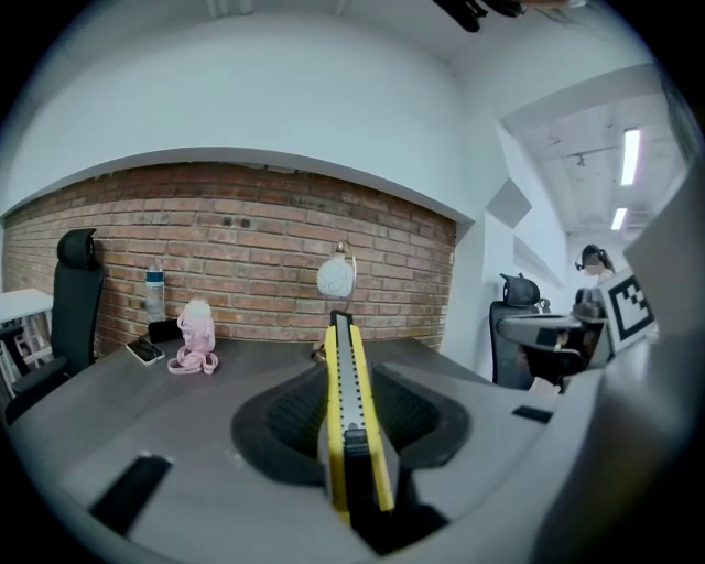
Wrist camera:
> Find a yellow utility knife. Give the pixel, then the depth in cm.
(353, 420), 8.6 centimetres
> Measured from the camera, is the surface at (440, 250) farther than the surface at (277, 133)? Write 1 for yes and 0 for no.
1
